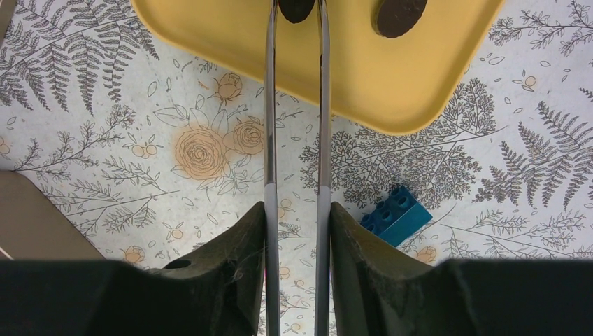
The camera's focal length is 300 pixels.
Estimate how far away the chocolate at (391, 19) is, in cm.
18.6
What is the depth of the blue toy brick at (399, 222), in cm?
22.8
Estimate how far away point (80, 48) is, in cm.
20.6
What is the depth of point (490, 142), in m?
0.23
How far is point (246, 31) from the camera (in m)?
0.20
